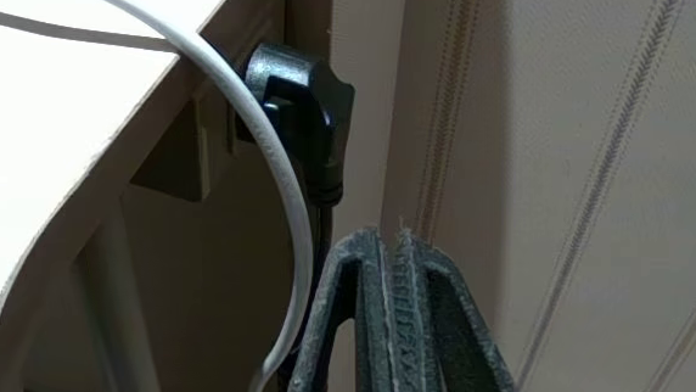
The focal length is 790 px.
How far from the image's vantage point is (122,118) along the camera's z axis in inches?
7.99

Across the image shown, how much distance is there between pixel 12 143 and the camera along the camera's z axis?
0.194 m

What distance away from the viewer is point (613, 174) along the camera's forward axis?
597 mm

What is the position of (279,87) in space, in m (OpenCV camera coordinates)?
(-0.023, -0.035, 0.264)

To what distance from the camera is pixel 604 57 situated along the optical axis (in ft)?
1.765

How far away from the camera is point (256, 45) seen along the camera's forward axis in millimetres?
279

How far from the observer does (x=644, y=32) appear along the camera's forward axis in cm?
52.2

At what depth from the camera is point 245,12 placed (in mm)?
266

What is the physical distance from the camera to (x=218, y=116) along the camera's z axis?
0.261 meters

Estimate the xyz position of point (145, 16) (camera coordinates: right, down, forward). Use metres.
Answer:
(-0.056, -0.049, 0.221)

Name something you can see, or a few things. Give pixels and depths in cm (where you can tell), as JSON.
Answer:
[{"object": "thin white cord", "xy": [284, 177]}, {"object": "black plug", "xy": [301, 110], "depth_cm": 26.7}]

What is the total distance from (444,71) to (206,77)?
34.2 centimetres

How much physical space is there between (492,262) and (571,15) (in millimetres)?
231
